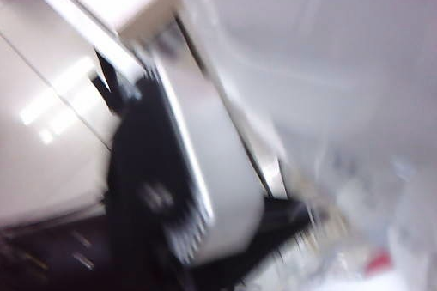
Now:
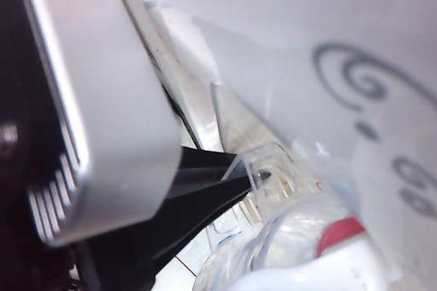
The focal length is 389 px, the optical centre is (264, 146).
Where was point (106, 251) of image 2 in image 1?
[214, 278]
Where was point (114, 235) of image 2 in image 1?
[219, 265]
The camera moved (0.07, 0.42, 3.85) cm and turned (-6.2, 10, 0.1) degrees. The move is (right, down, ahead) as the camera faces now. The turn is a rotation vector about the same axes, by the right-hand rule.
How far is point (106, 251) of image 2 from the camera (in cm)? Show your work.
In image 1: (214, 278)
Lens distortion: small
With the camera's turn undone = (214, 278) rotated by (6.2, -10, -0.1) degrees = (145, 237)
Parallax in x = 145 - 106 = 39 px
Pixels from centre = 145 - 264 = -119 px
Depth = (focal length * move right - pixels from centre * move ahead) / parallax = (389 * 0.07 - (-119) * 3.85) / 39 = (27.23 - (-458.15)) / 39 = 485.38 / 39 = 12.4 cm
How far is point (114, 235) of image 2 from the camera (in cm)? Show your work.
In image 1: (219, 265)
Lens distortion: small
With the camera's turn undone = (219, 265) rotated by (6.2, -10, -0.1) degrees = (150, 224)
Parallax in x = 150 - 114 = 36 px
Pixels from centre = 150 - 264 = -114 px
Depth = (focal length * move right - pixels from centre * move ahead) / parallax = (389 * 0.07 - (-114) * 3.85) / 36 = (27.23 - (-438.9)) / 36 = 466.13 / 36 = 12.9 cm
